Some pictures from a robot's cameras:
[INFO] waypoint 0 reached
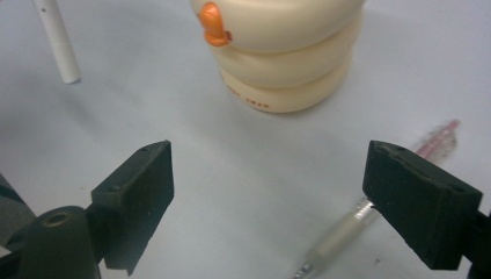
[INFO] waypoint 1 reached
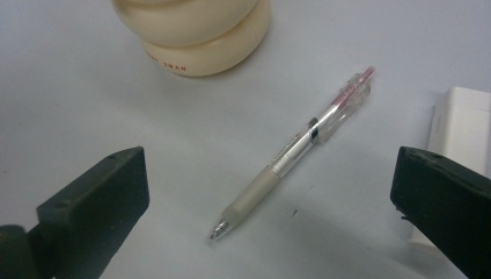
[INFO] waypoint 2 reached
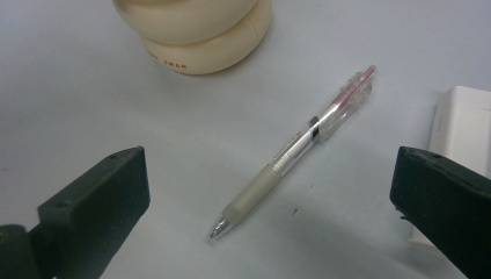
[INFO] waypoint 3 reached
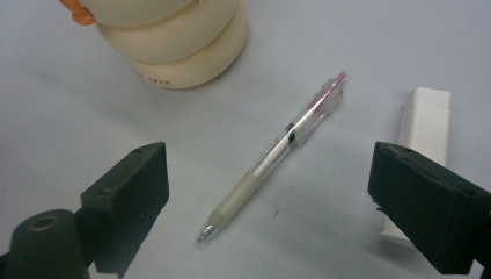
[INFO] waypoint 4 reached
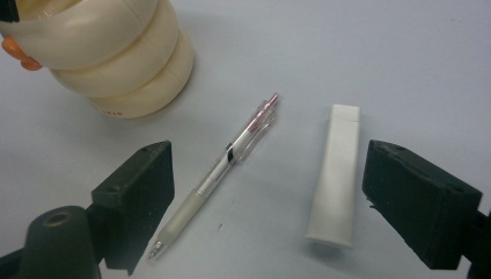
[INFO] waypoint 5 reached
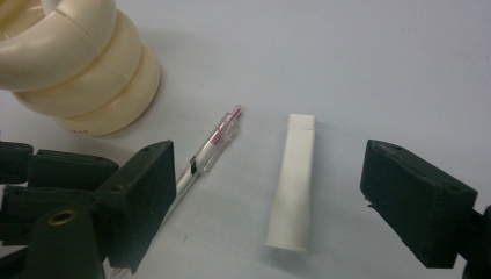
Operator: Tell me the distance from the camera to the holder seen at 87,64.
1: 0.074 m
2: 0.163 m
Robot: 2
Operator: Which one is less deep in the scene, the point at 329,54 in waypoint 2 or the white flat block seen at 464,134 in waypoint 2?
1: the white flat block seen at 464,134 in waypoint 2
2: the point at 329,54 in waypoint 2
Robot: 1
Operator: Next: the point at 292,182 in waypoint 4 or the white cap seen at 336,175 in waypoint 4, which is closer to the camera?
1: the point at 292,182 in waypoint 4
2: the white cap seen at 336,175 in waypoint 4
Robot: 2
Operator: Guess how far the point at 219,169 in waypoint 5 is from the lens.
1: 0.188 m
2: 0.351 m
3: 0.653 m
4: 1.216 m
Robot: 1
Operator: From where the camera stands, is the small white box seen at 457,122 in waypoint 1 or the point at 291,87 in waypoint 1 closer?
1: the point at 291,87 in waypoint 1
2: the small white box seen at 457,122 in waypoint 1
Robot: 2
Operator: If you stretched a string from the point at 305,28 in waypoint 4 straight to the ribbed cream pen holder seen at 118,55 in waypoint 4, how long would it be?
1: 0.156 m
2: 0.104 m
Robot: 1
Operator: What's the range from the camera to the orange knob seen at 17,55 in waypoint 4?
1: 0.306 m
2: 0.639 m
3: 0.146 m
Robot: 3
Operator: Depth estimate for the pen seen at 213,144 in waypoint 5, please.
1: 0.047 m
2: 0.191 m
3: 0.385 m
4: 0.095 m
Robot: 2
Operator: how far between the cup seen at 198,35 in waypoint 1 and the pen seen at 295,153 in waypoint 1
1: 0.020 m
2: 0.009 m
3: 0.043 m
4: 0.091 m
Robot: 4
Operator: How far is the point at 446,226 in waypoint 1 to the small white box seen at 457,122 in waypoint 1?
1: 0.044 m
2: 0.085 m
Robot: 2
